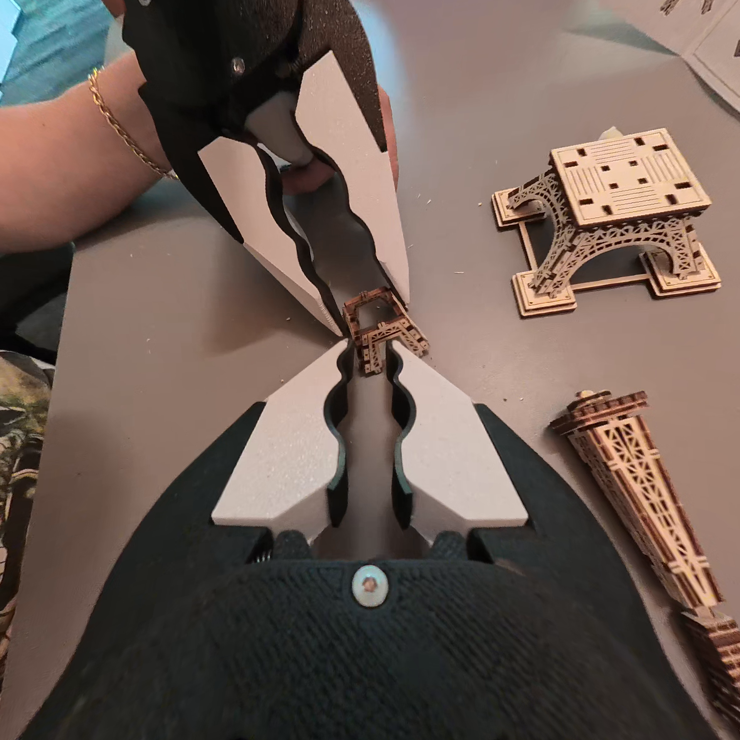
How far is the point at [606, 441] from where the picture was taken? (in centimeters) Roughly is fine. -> 11 cm
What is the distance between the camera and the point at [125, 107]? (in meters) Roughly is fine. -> 0.20 m
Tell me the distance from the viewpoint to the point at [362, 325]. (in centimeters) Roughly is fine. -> 18 cm
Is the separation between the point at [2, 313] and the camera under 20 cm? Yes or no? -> no
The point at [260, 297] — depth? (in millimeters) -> 203 mm
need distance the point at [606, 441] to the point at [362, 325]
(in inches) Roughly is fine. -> 5 in
